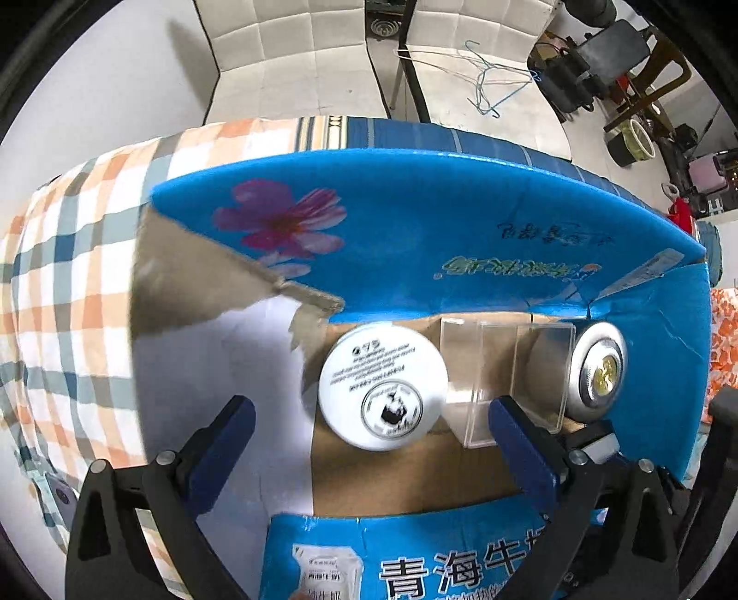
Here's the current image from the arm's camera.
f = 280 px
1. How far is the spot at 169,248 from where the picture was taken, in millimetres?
77mm
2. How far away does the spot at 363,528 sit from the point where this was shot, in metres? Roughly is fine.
0.16m
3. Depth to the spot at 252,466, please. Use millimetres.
129mm
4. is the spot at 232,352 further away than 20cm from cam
no
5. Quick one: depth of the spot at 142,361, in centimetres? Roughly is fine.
7cm
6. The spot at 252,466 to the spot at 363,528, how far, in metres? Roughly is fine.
0.09m
